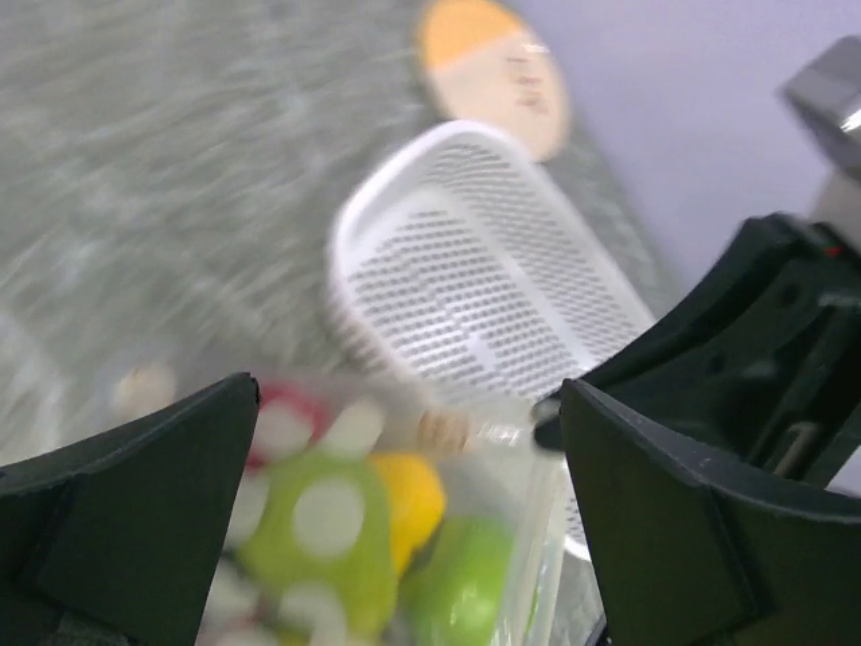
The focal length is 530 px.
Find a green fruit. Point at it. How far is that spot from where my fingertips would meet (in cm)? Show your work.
Where the fingertips would meet: pixel (407, 389), depth ≈ 14.9 cm
Green fruit: pixel (320, 534), depth ≈ 21.9 cm
Forward = object depth - fingertip depth = 21.9 - 14.9 = 7.0 cm
Right of the fingertips ≈ -3.9 cm
Down from the fingertips ≈ 6.9 cm
Total distance = sqrt(forward^2 + right^2 + down^2) = sqrt(7.0^2 + (-3.9)^2 + 6.9^2) = 10.6 cm
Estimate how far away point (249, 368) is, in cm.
38.0
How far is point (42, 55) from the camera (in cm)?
35.2
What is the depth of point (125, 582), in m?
0.087
